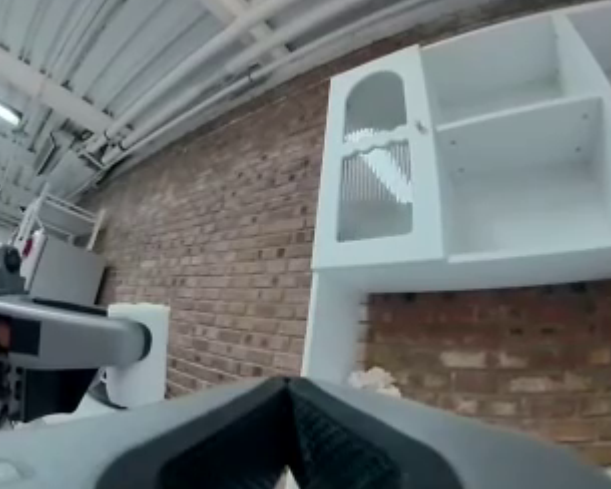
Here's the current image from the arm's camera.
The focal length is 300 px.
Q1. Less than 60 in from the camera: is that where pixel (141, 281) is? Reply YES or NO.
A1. NO

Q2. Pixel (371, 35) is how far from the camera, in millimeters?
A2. 1429 mm

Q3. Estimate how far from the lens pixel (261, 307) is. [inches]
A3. 49.2 in

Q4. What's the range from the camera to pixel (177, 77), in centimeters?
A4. 172.4 cm

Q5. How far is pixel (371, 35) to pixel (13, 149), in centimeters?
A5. 517.6 cm

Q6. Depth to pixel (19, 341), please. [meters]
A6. 0.123 m

